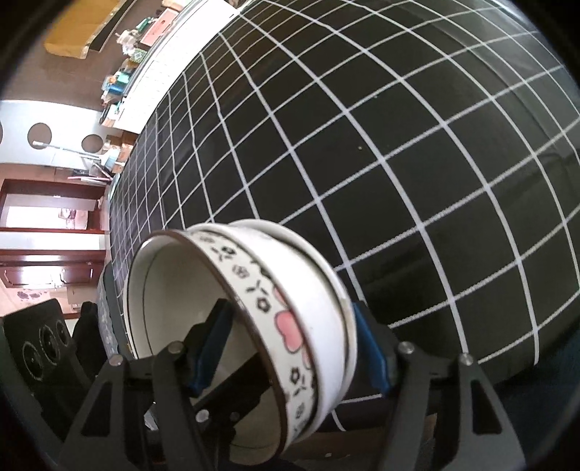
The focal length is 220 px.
**Tell me how far into the scene the spot at (270, 80) sits, measured from the camera. Give it in cm.**
18.6

**Tell me the distance from the viewpoint to the spot at (147, 278). Give it in cm.**
12.9

**Estimate the real-world distance between the spot at (202, 374) and the spot at (313, 340). Give it in cm.**
4.5

**distance from the spot at (209, 303) to the spot at (335, 126)? Give it in cm.**
15.9

